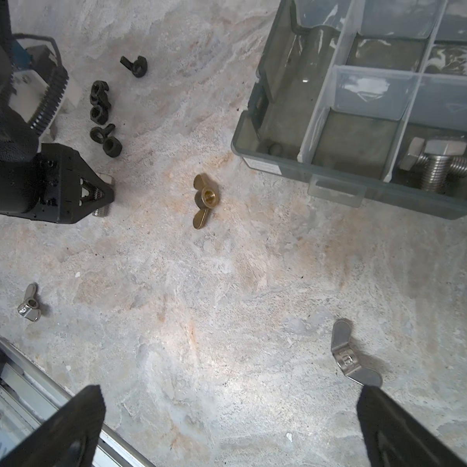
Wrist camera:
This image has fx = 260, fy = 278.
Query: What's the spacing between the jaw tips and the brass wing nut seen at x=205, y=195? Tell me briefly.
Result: Something like 21.4 cm.
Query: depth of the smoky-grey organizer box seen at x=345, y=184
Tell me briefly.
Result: Estimated at 20.3 cm.
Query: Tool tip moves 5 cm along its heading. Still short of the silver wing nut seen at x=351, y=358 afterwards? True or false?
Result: true
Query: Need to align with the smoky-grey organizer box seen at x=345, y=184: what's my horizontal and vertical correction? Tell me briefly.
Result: 9.3 cm right and 3.8 cm up should do it.
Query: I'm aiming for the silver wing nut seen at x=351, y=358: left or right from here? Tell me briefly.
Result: right
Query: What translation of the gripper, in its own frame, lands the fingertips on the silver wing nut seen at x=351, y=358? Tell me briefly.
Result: Move 10.3 cm right, 8.6 cm down and 9.3 cm forward.
